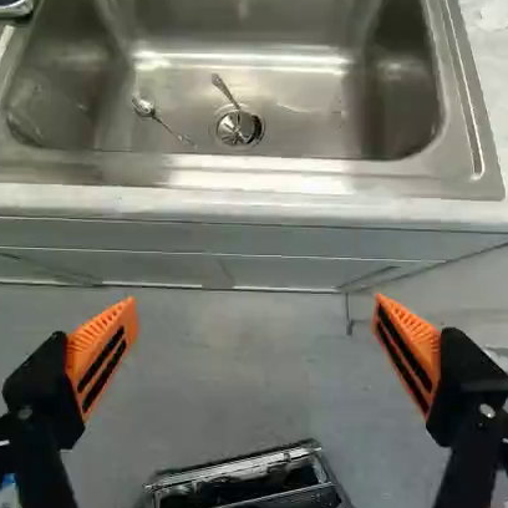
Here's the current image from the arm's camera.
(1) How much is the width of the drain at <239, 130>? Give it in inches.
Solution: About 3.7 inches.
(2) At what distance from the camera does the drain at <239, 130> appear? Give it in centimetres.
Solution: The depth is 58.5 centimetres.
